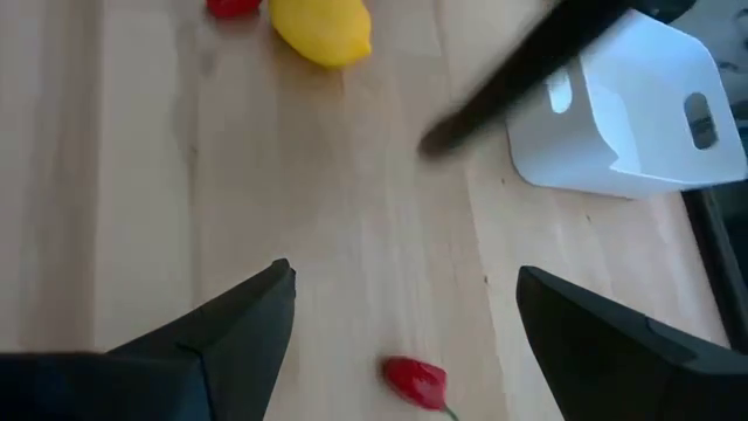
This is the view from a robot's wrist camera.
Question: how much do we shift the wrist sideways to center the fingers on the yellow lemon located at (323, 27)
(in cm) Answer in a sentence.
Answer: The left/right displacement of the yellow lemon located at (323, 27) relative to the tool tip is 4.4 cm left.

Question: how much further forward from fingertips to the yellow lemon located at (323, 27)
(in cm) Answer in a sentence.
Answer: The yellow lemon located at (323, 27) lies ahead of the gripper tips, along the gripper axis, by 16.2 cm.

